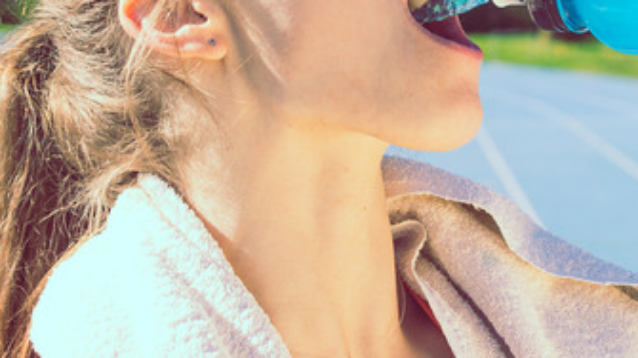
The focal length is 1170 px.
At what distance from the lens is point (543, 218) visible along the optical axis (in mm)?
6111

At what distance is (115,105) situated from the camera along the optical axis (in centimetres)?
156

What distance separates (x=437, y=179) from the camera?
170 cm

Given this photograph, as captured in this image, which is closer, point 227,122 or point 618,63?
point 227,122

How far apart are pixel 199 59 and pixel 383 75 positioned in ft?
0.79

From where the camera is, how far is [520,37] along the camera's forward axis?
21499 millimetres

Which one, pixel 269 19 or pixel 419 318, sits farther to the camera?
pixel 419 318

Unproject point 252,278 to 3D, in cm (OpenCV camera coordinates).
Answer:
(-8, 13, 150)

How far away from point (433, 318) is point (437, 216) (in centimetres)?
15

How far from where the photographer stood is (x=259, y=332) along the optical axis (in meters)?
1.33

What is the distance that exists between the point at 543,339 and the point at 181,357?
21.4 inches

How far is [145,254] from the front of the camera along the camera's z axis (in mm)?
1354

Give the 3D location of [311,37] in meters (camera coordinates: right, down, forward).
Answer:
(-0.01, -0.17, 1.42)

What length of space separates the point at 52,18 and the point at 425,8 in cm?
52

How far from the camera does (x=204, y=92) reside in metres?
1.51

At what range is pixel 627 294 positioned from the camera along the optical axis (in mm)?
1618

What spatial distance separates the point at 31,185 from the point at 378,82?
52cm

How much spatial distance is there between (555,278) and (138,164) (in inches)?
23.1

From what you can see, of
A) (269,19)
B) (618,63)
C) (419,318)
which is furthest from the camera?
(618,63)

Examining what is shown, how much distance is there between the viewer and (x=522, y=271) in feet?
5.32

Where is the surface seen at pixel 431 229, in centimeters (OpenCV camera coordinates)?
(16, 7, 169)

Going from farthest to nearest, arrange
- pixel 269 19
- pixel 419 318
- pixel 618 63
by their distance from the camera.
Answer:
pixel 618 63 > pixel 419 318 > pixel 269 19
